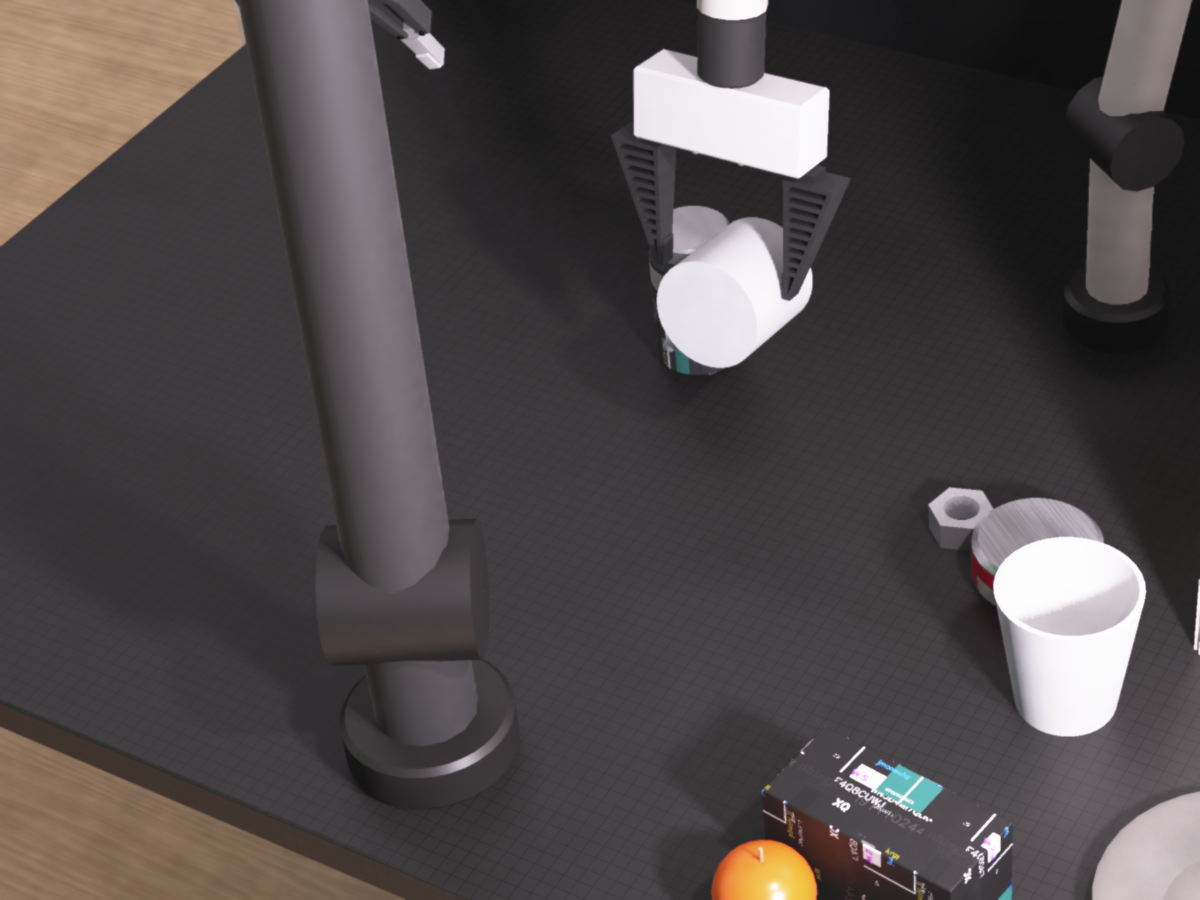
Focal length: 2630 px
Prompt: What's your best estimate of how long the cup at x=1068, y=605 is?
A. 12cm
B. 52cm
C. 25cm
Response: A.

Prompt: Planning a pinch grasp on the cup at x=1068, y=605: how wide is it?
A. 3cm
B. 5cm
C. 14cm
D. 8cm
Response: D.

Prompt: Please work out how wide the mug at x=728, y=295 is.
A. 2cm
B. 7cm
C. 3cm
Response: B.

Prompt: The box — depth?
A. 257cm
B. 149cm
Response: B.

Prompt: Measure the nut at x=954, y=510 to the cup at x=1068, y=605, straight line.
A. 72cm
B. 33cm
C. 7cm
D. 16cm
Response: D.

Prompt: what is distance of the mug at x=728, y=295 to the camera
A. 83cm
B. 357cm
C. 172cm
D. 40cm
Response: C.

